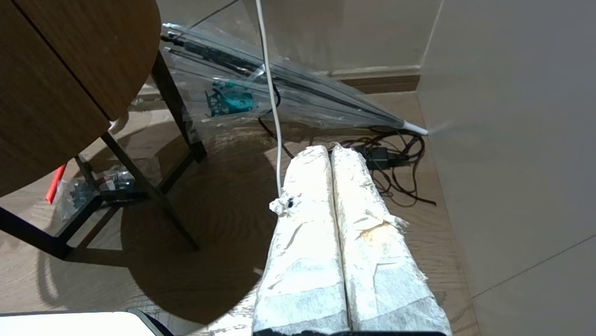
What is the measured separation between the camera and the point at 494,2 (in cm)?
49.3

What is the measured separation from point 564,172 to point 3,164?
545 mm

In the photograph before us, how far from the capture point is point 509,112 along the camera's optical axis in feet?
1.555

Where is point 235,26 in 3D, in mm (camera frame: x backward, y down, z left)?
(-746, -286, 127)

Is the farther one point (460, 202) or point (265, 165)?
point (265, 165)

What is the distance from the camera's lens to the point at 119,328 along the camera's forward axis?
1.524 feet

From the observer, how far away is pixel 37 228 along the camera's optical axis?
0.773 m

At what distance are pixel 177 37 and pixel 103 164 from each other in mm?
375

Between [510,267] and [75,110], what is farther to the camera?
[510,267]

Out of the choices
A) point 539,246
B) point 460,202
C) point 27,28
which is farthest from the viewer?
point 460,202

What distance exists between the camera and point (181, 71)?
29.77 inches

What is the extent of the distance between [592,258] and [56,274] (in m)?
0.998

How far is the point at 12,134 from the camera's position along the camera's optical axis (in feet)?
1.017

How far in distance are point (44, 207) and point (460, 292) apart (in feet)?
3.030

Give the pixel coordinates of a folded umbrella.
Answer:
(285, 81)

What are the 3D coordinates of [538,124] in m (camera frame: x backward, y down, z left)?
(-0.414, -0.050, -0.274)

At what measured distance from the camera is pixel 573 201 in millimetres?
368

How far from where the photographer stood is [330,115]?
82.3 cm
